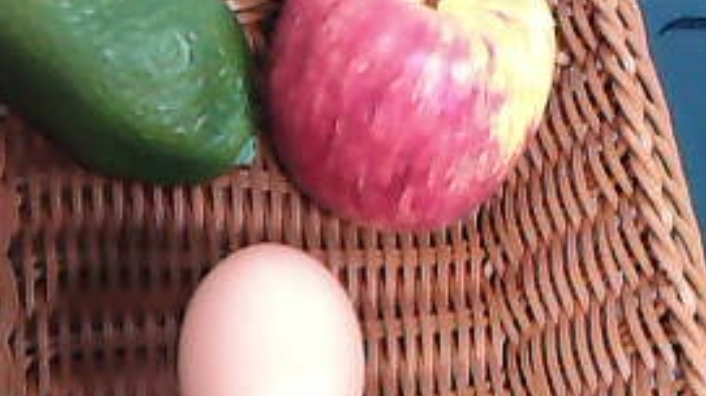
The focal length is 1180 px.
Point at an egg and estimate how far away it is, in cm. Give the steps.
Pixel: (269, 334)
Opposite edges: (178, 366), (363, 366)
Size in the image = 363 - 178 = 185 px
Physical size ≈ 4.3 cm
Depth = focal length · physical size / size in the image = 1180 · 4.3 / 185 = 27.4 cm
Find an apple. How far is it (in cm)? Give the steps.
Pixel: (412, 42)
Opposite edges: (274, 32), (539, 121)
Size in the image = √((539 - 274)² + (121 - 32)²) = 280 px
Physical size ≈ 6.8 cm
Depth = focal length · physical size / size in the image = 1180 · 6.8 / 280 = 28.7 cm
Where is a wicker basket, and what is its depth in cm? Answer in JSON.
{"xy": [553, 376], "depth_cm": 31.2}
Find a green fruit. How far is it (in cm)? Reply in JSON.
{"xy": [84, 22], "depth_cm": 26.9}
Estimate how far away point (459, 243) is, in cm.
33.5
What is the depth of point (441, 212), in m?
0.30
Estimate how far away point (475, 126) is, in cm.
28.0
